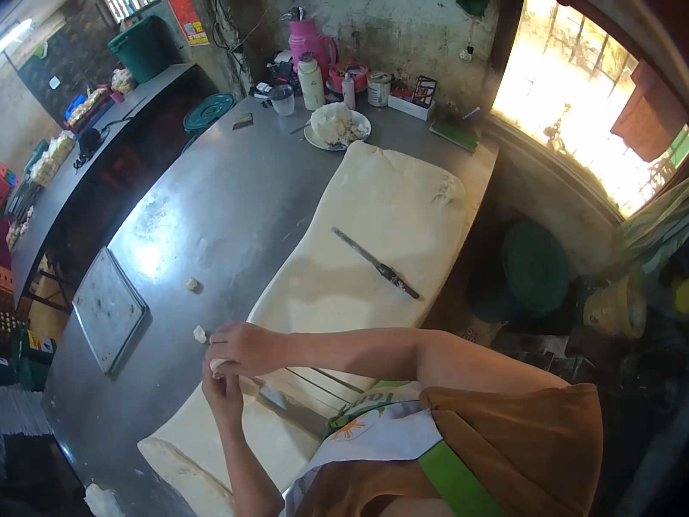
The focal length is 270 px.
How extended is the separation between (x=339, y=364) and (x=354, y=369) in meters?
0.024

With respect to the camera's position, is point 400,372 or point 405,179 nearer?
point 400,372

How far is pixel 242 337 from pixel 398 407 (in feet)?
0.840

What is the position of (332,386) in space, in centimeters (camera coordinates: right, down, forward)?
(-2.5, 30.3, 57.4)

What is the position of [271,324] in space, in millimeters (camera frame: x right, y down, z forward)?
(-182, 168, 635)

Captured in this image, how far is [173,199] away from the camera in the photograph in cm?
87.3

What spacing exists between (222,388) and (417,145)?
97.7 centimetres

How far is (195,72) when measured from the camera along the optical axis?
1.460 m

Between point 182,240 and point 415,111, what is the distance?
1009 millimetres

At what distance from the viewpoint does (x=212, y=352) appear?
0.366 meters

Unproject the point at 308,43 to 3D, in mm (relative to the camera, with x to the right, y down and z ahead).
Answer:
(-116, -830, 764)

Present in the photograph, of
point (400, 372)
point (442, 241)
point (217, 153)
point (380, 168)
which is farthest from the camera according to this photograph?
point (217, 153)

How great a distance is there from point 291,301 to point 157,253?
1.838ft

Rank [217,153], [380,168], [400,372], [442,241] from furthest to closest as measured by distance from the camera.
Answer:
[217,153] > [380,168] > [442,241] > [400,372]

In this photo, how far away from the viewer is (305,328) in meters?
0.626

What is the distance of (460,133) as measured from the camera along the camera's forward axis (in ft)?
2.938

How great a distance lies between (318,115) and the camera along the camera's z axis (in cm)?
86.2

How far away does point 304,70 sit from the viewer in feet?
2.690

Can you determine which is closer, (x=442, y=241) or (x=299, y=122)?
(x=442, y=241)

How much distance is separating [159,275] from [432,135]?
1128mm

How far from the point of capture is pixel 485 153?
2.898ft

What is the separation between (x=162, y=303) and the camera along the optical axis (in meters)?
0.696

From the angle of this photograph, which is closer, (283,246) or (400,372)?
(400,372)
